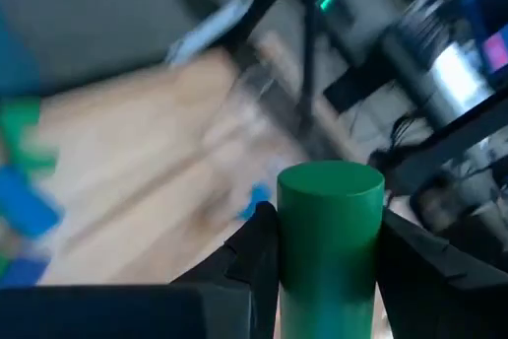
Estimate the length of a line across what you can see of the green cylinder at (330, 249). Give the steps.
True size ≈ 2.5 cm
Opposite edges: (281, 249), (374, 249)
Apparent size = 374 − 281 = 93 px
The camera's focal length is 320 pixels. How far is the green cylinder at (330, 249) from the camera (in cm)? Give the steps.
Depth = focal length × true size / apparent size = 320 × 2.5 / 93 = 8.6 cm
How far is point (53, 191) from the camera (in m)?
0.309
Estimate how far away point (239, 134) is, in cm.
51.2
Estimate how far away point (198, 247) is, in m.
0.384
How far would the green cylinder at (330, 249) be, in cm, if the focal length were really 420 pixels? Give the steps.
Depth = focal length × true size / apparent size = 420 × 2.5 / 93 = 11.3 cm
